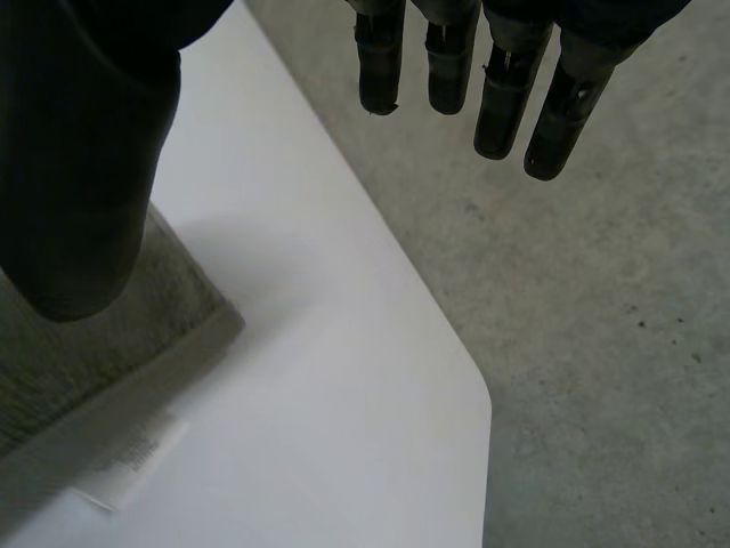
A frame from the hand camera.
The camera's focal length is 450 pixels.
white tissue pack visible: NO
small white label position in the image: (131, 461)
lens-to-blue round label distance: blue round label not visible
